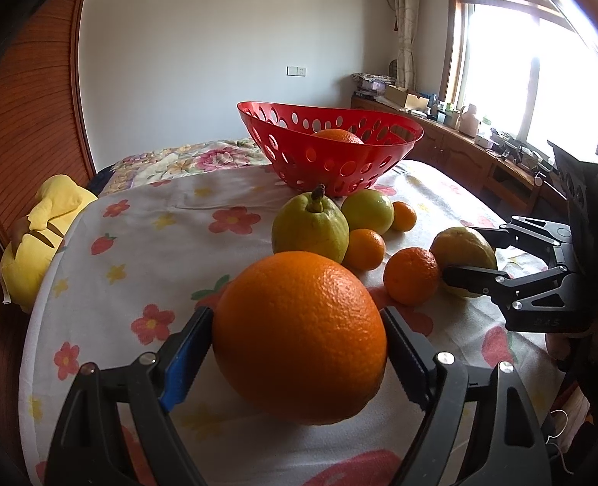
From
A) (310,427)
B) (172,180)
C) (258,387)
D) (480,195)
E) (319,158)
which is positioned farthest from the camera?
(480,195)

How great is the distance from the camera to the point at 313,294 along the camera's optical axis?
0.267 feet

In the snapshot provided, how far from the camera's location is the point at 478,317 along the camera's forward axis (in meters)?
0.16

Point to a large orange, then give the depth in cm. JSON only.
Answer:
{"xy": [300, 337], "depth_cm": 7.3}

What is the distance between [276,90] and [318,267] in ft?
6.90

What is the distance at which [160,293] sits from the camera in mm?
162

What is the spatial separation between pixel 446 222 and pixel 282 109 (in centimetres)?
30.4

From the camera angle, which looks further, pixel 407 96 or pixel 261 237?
pixel 407 96

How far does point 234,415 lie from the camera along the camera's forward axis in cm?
10.3

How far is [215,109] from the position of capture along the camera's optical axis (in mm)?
1656

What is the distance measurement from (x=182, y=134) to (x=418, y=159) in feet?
6.16

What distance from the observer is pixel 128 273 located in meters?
0.17

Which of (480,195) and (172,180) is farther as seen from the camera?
(480,195)

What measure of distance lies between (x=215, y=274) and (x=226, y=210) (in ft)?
0.32

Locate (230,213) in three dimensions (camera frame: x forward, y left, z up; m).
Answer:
(0.250, 0.074, 0.032)

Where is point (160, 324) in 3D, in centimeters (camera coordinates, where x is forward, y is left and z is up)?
(14.1, 10.0, -5.8)

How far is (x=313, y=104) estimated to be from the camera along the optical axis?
1.91 meters

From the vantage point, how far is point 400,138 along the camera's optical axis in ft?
0.99
